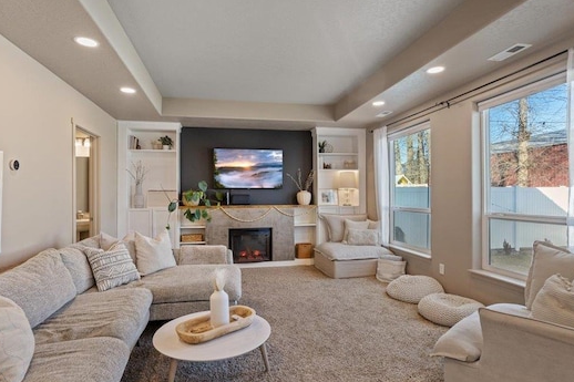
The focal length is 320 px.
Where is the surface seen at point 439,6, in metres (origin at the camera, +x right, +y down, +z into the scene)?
(1.17, -1.41, 2.48)

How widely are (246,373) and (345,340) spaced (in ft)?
3.08

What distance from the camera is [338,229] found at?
215 inches

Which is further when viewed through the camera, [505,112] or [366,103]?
[366,103]

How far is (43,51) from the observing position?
8.47 ft

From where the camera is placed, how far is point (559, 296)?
5.68 feet

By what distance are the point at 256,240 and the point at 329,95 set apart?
2729 mm

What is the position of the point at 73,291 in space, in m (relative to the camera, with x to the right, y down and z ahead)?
(-1.60, 0.76, 2.41)

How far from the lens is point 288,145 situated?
6.03 metres

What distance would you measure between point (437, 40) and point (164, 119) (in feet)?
13.1

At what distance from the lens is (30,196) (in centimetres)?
274

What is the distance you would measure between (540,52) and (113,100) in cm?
443

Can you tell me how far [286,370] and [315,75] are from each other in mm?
3209

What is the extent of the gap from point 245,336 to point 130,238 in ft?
6.78

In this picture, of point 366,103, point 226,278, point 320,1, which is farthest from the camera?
point 366,103

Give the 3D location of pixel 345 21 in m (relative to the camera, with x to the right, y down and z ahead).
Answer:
(0.49, -1.41, 2.70)

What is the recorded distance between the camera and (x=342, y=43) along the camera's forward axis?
3115mm

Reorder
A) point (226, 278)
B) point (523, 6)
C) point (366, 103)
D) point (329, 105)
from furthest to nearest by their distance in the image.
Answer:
point (329, 105), point (366, 103), point (226, 278), point (523, 6)

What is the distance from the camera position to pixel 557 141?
2.73 metres

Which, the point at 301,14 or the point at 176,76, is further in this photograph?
the point at 176,76

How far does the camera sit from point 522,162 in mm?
3056

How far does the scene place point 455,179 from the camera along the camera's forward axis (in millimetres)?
3691

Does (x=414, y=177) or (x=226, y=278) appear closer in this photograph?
(x=226, y=278)
